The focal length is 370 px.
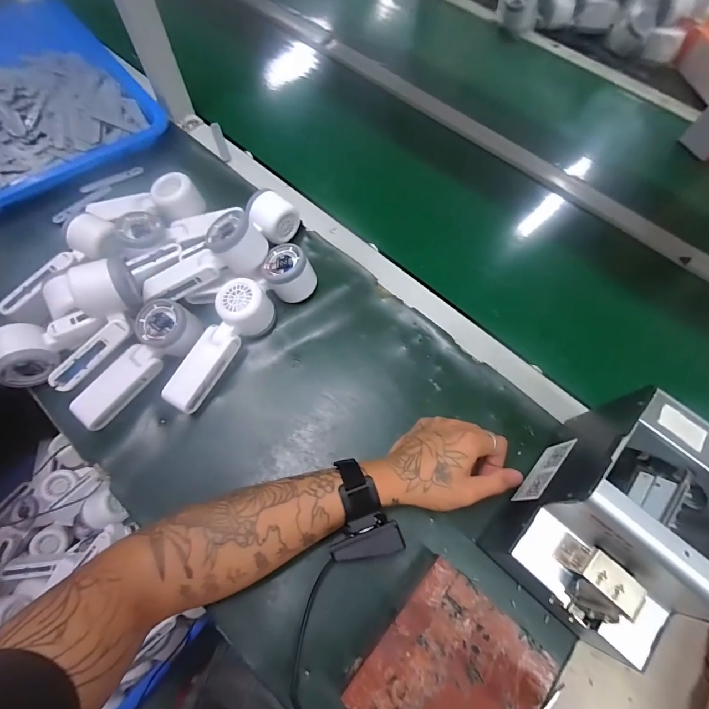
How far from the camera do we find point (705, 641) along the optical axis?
0.346 metres

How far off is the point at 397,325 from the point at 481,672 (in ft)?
1.163

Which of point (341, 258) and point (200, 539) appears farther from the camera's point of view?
point (341, 258)

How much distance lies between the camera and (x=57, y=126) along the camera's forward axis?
22.09 inches

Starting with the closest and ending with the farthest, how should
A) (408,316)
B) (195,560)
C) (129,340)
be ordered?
(195,560) → (129,340) → (408,316)

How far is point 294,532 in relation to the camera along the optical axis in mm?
331

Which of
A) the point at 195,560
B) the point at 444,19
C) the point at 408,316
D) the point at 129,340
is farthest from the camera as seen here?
the point at 444,19

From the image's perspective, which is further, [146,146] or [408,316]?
[146,146]

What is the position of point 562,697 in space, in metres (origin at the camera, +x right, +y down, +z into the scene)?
(0.187, 0.308, 0.324)

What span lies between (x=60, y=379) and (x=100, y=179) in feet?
1.069

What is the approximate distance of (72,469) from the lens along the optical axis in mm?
653

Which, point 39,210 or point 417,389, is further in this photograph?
point 39,210

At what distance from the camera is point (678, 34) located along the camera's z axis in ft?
2.287

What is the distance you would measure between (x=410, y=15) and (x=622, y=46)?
45.9cm

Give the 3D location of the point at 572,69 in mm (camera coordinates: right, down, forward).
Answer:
(461, -600, 794)

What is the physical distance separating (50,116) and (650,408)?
85.2 centimetres

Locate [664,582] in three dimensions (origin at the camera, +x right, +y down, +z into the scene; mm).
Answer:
(244, 181, 287)

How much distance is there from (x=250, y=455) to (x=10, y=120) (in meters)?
0.630

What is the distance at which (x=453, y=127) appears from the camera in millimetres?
707

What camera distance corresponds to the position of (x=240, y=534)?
0.319 meters

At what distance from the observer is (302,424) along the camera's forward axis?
1.395 ft

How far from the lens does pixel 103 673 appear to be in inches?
9.24

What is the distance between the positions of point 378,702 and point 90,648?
222 millimetres
